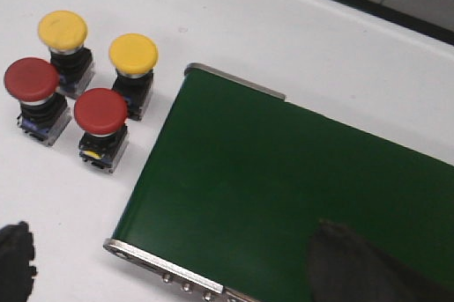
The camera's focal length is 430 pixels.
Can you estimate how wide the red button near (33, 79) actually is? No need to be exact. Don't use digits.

four centimetres

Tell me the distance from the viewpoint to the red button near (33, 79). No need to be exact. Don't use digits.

thirty-two centimetres

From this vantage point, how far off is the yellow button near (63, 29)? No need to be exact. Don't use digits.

thirty-four centimetres

